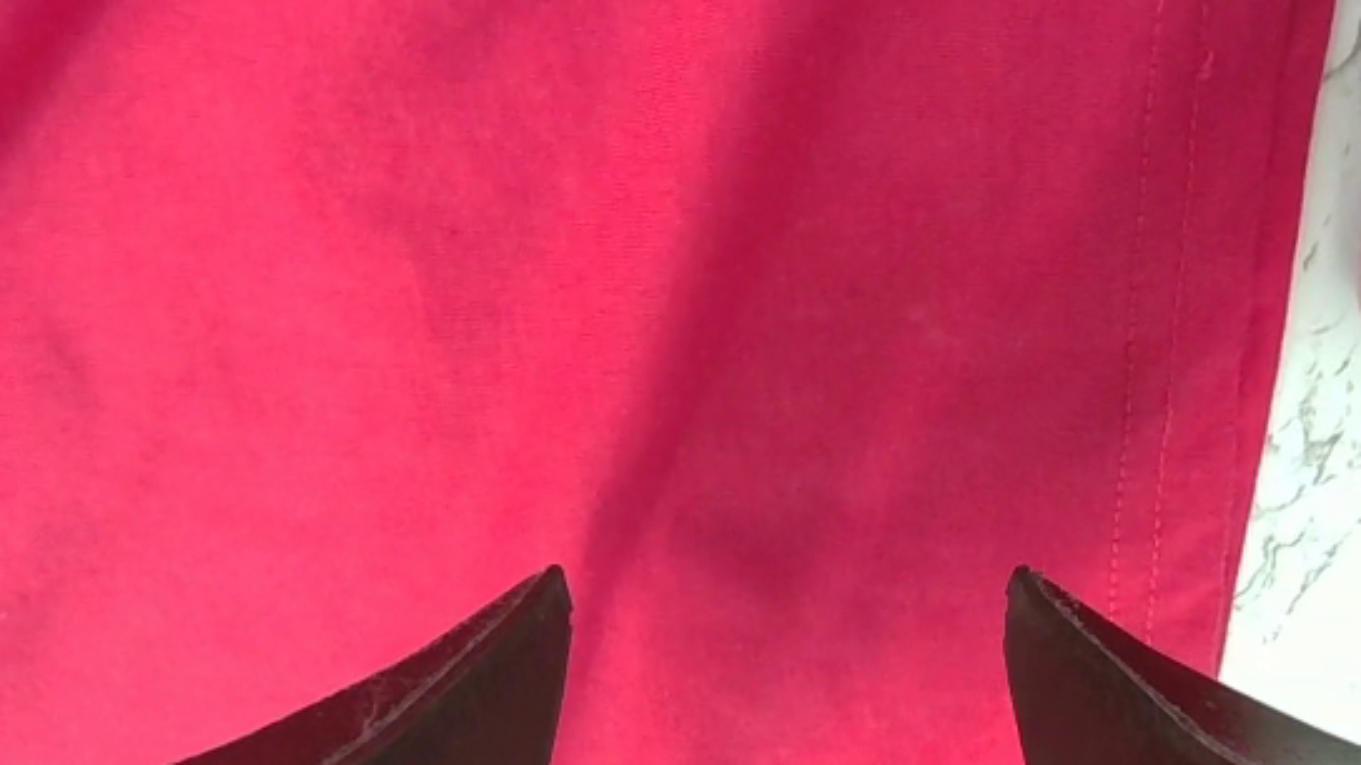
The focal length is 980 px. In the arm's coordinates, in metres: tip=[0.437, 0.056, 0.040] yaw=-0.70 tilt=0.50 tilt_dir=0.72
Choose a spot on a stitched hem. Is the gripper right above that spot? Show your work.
Stitched hem: pixel (1179, 362)
Going straight down, the gripper lands at: (773, 529)
Error right in the image ≈ 0.069 m
Error up in the image ≈ 0.030 m
Image right, in the arm's axes = (cos(yaw), sin(yaw)) = (cos(-0.70), sin(-0.70)) = (0.765, -0.644)
Image up, in the arm's axes = (-sin(yaw), cos(yaw)) = (0.644, 0.765)
Move = error right · image right + error up · image up = 0.069 · (0.765, -0.644) + 0.030 · (0.644, 0.765) = (0.072, -0.021) m
Target = tip + move = (0.437, 0.056) + (0.072, -0.021) = (0.509, 0.035) m
Length of the move = √(0.072² + (-0.021)²) = 0.075 m
Lined up (within 0.02 m)? 0.075 ≥ 0.02, so no
